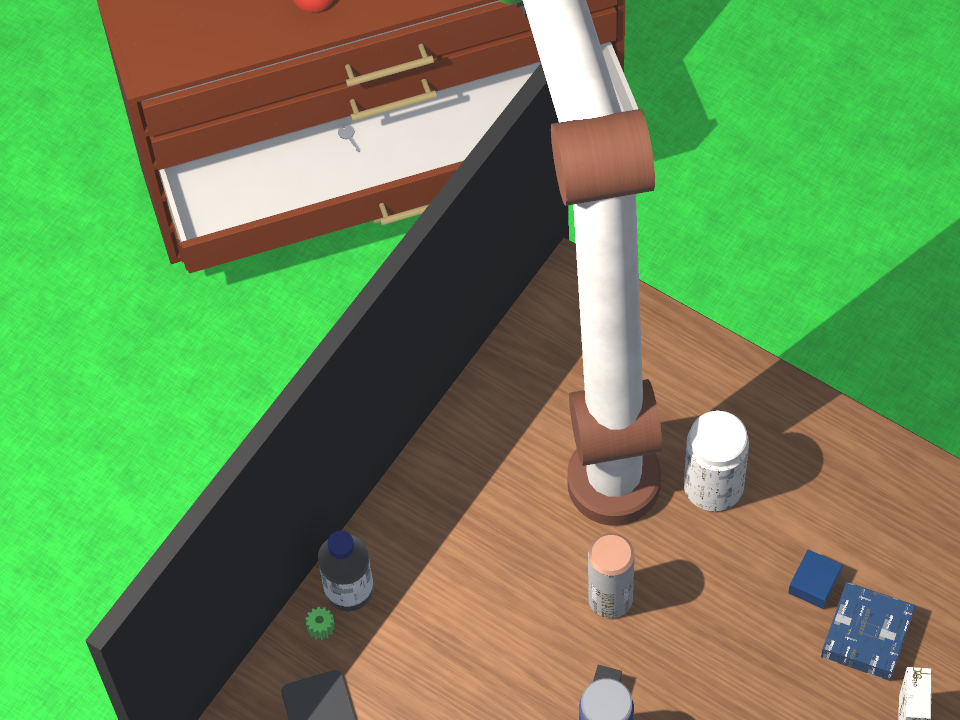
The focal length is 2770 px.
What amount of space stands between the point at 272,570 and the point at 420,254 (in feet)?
1.35

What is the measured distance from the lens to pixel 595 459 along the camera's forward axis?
3184 millimetres

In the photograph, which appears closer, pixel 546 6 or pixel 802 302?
pixel 546 6

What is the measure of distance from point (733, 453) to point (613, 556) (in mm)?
191

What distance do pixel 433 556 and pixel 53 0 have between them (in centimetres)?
187.5

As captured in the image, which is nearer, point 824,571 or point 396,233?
point 824,571

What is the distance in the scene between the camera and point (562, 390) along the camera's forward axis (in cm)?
341.6

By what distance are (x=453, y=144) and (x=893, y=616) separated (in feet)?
4.76

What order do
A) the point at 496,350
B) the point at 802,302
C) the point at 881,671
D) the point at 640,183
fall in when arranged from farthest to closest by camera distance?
the point at 802,302 → the point at 496,350 → the point at 881,671 → the point at 640,183

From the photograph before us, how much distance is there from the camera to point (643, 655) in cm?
324.8

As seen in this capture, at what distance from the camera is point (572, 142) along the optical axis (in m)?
2.82

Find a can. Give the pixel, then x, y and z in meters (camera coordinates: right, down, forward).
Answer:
[610, 575], at (0.149, 0.246, 3.156)

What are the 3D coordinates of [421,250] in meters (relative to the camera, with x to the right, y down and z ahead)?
(-0.065, -0.122, 3.083)

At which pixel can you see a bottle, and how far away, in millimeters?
(345, 571), 3200 millimeters

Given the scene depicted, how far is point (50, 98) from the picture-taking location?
4.74 metres

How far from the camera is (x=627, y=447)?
10.423 ft

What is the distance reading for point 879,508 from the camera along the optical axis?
3.33m

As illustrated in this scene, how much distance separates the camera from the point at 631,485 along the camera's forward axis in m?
3.29

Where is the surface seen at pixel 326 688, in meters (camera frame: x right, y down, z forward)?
(-0.179, 0.383, 3.233)
